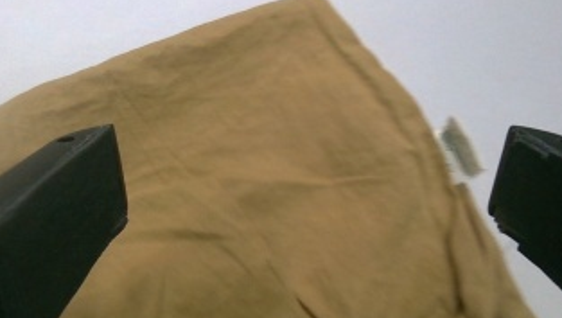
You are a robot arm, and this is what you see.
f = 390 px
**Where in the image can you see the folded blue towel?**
Not visible

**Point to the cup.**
No cup in view

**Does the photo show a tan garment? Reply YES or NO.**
YES

